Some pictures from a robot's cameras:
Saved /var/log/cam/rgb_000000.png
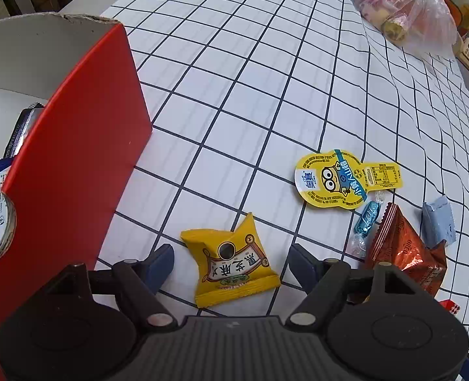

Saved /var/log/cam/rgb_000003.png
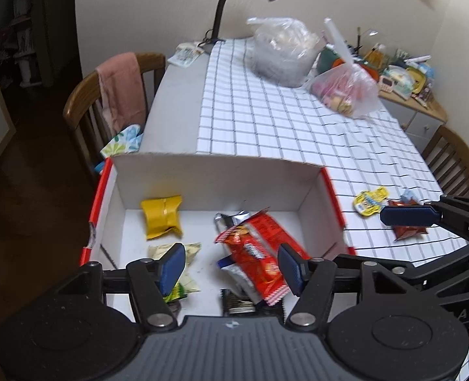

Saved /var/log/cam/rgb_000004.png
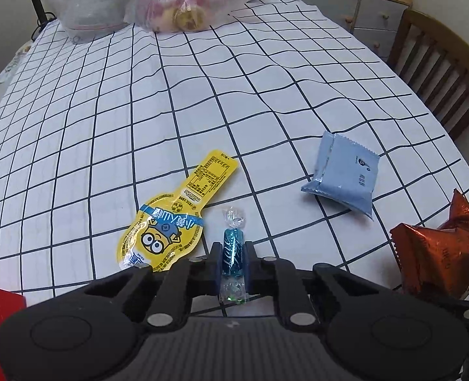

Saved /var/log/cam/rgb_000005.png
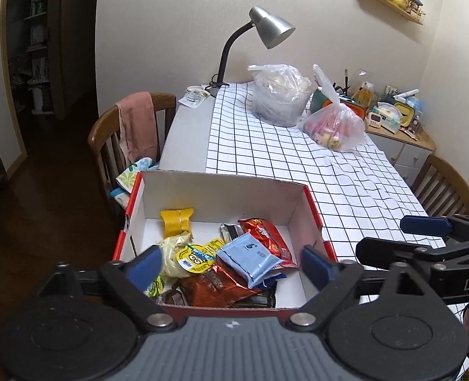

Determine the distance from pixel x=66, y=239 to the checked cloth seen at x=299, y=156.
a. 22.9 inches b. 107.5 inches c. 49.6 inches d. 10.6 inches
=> c. 49.6 inches
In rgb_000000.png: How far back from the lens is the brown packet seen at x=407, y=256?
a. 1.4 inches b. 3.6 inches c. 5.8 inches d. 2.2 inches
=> c. 5.8 inches
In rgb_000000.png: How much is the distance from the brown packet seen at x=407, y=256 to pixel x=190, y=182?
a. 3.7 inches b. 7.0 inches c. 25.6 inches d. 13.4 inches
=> b. 7.0 inches
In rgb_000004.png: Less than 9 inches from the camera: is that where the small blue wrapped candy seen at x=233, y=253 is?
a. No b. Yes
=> b. Yes
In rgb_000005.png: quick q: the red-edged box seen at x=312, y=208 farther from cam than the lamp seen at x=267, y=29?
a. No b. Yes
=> a. No
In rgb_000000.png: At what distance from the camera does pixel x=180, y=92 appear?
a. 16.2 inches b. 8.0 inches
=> b. 8.0 inches
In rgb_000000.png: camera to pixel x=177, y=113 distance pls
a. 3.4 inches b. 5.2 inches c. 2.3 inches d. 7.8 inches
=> d. 7.8 inches
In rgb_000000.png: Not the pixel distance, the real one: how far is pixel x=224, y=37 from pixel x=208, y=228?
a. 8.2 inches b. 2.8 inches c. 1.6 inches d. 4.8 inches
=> a. 8.2 inches
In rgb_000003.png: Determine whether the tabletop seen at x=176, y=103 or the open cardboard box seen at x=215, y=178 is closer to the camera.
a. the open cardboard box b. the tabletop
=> a. the open cardboard box
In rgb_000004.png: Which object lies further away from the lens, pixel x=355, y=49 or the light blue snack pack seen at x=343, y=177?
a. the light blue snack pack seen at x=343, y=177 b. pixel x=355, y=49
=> b. pixel x=355, y=49
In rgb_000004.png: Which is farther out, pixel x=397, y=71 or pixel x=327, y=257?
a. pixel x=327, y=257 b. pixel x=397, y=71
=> b. pixel x=397, y=71
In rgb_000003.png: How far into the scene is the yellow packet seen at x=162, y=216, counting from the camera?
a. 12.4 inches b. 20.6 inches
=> a. 12.4 inches
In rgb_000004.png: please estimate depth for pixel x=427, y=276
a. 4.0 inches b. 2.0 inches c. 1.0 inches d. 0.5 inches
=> a. 4.0 inches
